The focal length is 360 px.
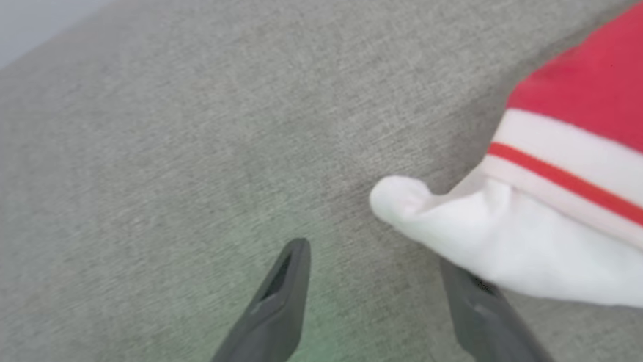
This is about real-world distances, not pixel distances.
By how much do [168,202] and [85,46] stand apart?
5.16 inches

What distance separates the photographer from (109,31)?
0.230 meters

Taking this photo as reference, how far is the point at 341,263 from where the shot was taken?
0.436 feet

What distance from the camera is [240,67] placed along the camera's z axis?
0.185m

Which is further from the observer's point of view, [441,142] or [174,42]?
[174,42]

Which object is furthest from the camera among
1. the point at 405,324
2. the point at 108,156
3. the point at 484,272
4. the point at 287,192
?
the point at 108,156

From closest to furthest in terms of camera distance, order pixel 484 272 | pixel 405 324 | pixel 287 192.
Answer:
pixel 484 272
pixel 405 324
pixel 287 192

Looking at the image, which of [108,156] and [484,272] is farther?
[108,156]

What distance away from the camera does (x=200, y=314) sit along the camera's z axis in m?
0.143

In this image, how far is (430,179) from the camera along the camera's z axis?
0.133 metres

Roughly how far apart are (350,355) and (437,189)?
66 mm

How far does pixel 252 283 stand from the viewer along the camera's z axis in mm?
141

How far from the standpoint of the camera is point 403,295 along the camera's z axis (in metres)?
0.122

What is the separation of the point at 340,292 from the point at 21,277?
15.2 centimetres

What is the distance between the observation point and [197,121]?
0.180m

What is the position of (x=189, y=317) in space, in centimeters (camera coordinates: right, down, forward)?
(-5.0, 5.2, 14.4)

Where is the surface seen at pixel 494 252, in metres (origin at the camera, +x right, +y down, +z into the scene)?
(0.041, 0.017, 0.080)

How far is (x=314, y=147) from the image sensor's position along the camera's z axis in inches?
6.09

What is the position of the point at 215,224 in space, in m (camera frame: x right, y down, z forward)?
(-0.043, 0.018, 0.156)

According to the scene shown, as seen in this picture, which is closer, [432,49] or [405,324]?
[405,324]

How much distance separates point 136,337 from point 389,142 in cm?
12.5

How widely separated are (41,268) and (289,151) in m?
0.125

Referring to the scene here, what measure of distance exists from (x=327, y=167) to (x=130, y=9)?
17.2cm
